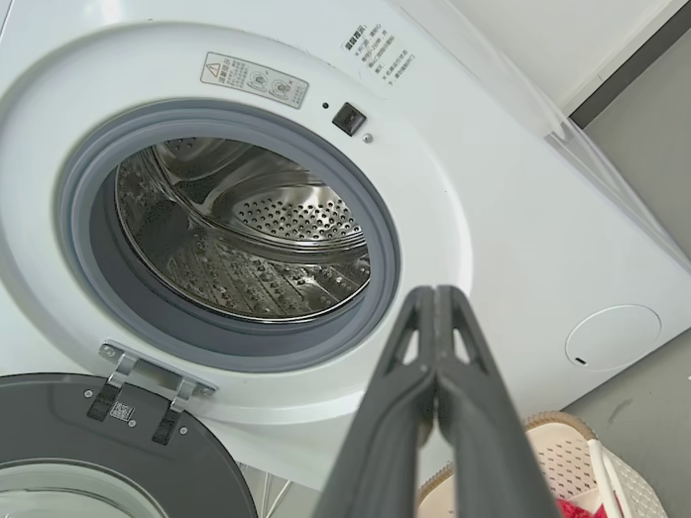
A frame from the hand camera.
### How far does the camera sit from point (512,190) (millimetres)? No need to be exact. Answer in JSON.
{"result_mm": 438}

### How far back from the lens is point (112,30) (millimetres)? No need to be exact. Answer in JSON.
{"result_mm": 404}

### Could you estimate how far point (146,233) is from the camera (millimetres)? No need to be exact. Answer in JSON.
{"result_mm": 692}

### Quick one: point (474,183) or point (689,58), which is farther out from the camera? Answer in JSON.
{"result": "point (689,58)"}

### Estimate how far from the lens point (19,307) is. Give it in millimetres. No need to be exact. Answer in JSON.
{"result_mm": 586}

